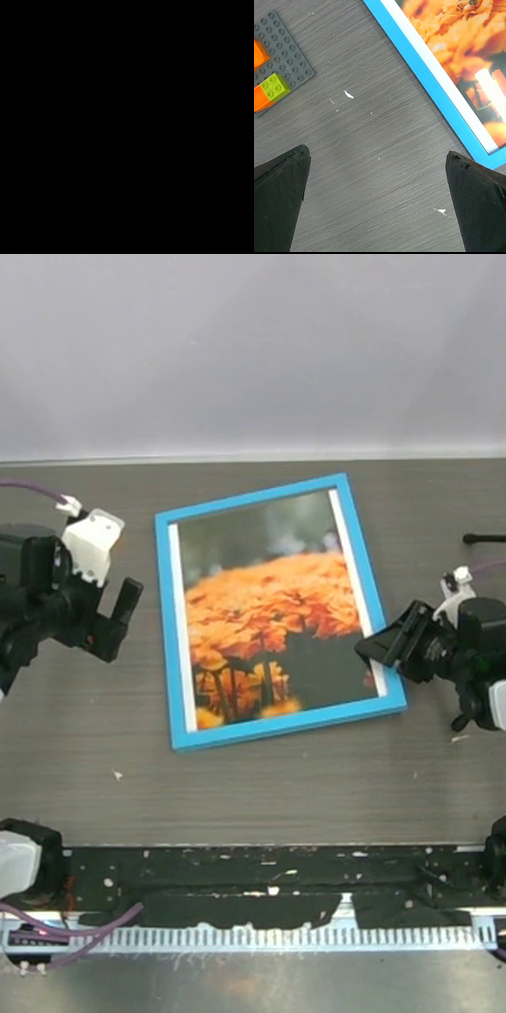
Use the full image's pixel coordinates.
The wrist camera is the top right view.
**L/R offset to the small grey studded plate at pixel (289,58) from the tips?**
left 15 centimeters

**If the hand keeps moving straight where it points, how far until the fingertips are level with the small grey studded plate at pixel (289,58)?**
24 centimeters

